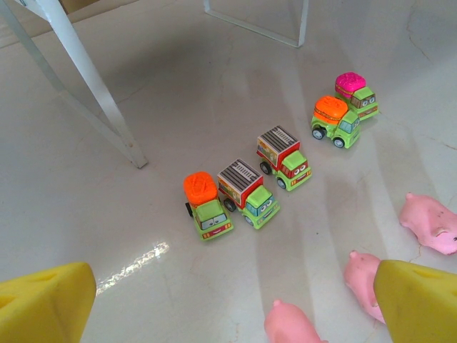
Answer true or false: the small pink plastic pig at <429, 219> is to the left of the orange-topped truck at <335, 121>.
false
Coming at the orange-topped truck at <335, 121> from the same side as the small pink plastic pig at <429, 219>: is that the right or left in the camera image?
right
